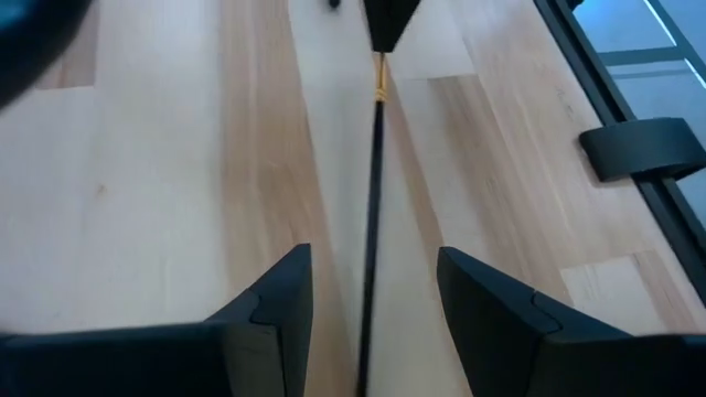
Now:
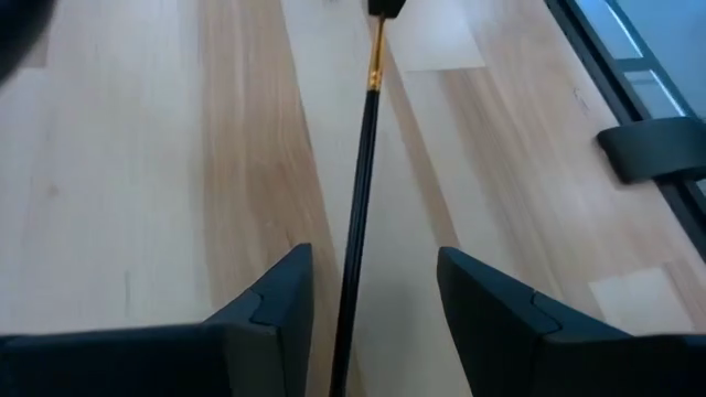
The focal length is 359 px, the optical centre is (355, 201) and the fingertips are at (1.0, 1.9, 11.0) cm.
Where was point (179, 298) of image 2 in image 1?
[203, 290]
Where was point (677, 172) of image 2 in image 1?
[656, 170]
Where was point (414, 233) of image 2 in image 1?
[400, 228]
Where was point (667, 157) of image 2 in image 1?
[647, 155]
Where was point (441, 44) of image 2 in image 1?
[435, 53]
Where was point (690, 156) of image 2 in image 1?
[669, 154]
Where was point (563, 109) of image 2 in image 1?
[547, 112]
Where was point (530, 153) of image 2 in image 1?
[512, 153]
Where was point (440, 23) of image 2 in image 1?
[435, 33]
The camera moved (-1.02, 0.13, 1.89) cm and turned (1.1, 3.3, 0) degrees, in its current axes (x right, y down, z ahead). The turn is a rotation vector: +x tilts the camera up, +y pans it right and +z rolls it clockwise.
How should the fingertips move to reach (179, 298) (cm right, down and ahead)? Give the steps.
Match in image 1: (203, 290)
Lens distortion: small
With the camera's turn undone = (203, 290) rotated by (-1.1, -3.3, 0) degrees = (177, 300)
Disparity in x = 177 − 179 = -2 px, too small to triangulate
Estimated depth ≈ 10.4 cm
Right of the camera = (x − centre x) × depth ÷ focal length = (179 − 355) × 10.4 ÷ 359 = -5.1 cm
Down from the camera = (y − centre y) × depth ÷ focal length = (298 − 201) × 10.4 ÷ 359 = 2.8 cm
From the fingertips = (right, down, depth) − fingertips = (-5.1, 2.8, 10.4) − (1.0, 1.9, 11.0) = (-6.1, 0.9, -0.6) cm
Between the fingers? no
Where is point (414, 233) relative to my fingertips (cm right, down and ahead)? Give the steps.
Match in image 1: (400, 228)
Lens distortion: small
With the camera's turn undone = (400, 228) rotated by (-1.1, -3.3, 0) degrees = (379, 235)
Disparity in x = 379 − 414 = -35 px
Pixels from centre = 379 − 355 = 24 px
Depth = (focal length × move right − pixels from centre × move ahead) ÷ disparity = (359 × (-1.02) − 24 × 1.89) ÷ (-35) = (-366.18 − 45.36) ÷ (-35) = -411.54 ÷ (-35) = 11.8 cm
Right of the camera = (x − centre x) × depth ÷ focal length = (414 − 355) × 11.8 ÷ 359 = 1.9 cm
Down from the camera = (y − centre y) × depth ÷ focal length = (233 − 201) × 11.8 ÷ 359 = 1.1 cm
From the fingertips = (right, down, depth) − fingertips = (1.9, 1.1, 11.8) − (1.0, 1.9, 11.0) = (0.9, -0.8, 0.8) cm
Between the fingers? maybe
